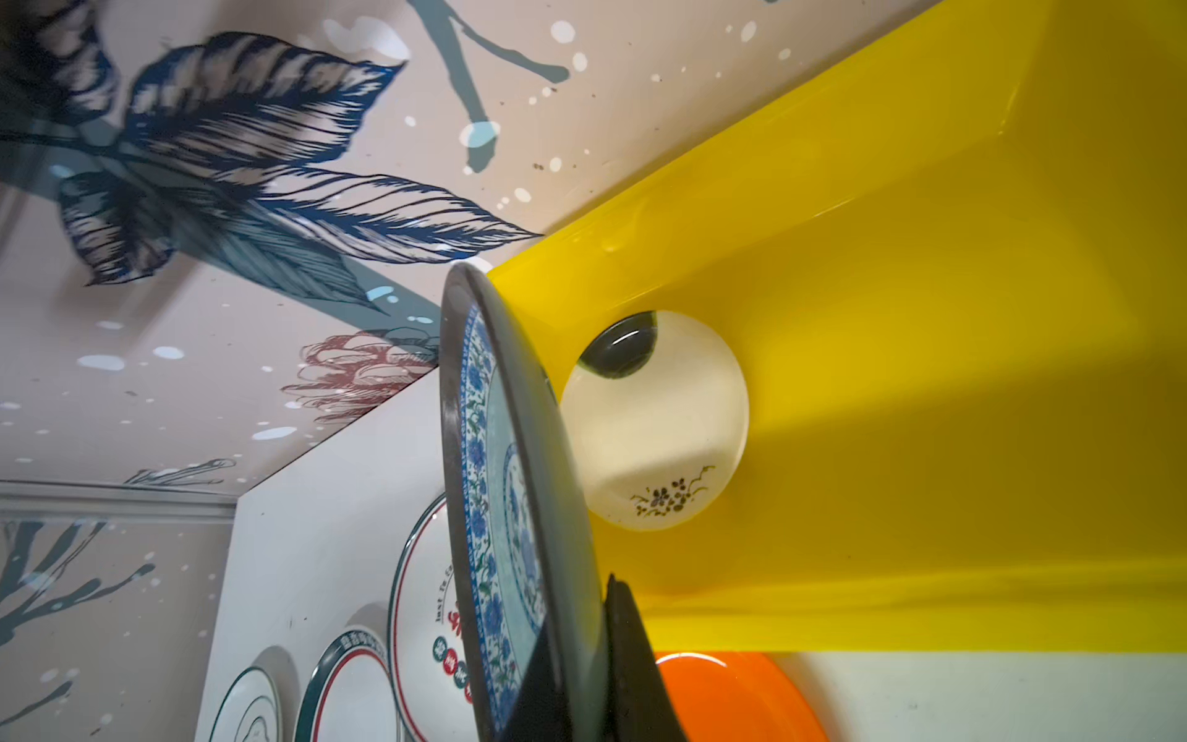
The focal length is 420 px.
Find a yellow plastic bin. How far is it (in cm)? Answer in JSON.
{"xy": [921, 238], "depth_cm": 25.4}
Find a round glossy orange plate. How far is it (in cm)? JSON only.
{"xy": [731, 694], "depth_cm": 24.1}
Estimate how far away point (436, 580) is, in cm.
39.7
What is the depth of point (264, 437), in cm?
60.4
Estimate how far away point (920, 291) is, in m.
0.247
